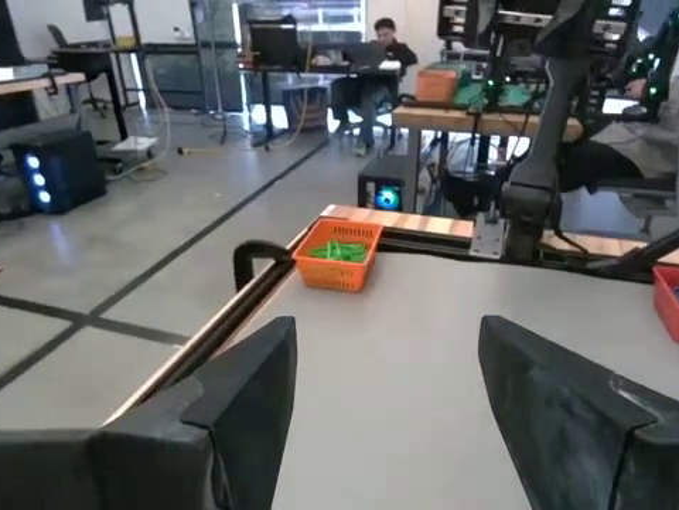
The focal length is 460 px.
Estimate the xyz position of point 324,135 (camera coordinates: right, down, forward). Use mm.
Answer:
(-155, -1254, 4836)

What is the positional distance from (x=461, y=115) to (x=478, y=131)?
9.7 centimetres

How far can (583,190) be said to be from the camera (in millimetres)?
2205

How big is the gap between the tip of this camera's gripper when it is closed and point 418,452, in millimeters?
381

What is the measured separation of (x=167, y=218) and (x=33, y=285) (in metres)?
0.932

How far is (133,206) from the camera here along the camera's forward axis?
3.263m

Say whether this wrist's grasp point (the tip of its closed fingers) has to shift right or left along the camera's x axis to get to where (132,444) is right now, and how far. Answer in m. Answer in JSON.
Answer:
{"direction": "left", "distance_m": 0.030}

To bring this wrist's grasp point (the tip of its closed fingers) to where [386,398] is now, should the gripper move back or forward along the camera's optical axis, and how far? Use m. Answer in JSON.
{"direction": "forward", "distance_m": 0.395}

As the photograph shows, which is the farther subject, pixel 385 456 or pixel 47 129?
pixel 47 129

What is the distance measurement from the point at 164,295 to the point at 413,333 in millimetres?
1872

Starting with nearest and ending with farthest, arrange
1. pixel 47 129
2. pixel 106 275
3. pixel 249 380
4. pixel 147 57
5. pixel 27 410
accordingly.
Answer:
pixel 249 380 < pixel 27 410 < pixel 106 275 < pixel 47 129 < pixel 147 57

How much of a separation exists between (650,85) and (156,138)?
3.933 m

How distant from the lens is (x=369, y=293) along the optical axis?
27.21 inches

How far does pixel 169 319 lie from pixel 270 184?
1.785 metres

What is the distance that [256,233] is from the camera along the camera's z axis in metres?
2.825

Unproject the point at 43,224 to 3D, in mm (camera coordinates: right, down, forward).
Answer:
(-1951, -199, 3018)

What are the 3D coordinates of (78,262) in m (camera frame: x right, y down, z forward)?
(-1.449, 0.044, 2.547)

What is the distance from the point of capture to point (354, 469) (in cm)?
42.8

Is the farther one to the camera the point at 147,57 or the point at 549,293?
the point at 147,57

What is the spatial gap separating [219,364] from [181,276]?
2426 mm

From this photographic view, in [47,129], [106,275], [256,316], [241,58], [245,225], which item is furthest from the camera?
[241,58]

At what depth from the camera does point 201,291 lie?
2.252 metres

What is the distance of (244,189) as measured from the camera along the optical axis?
139.74 inches

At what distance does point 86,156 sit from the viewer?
10.729 ft

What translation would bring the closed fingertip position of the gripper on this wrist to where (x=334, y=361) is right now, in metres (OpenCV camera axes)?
(-0.017, 0.111, 0.451)

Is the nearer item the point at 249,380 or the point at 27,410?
the point at 249,380

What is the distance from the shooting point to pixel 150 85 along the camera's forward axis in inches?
193.83
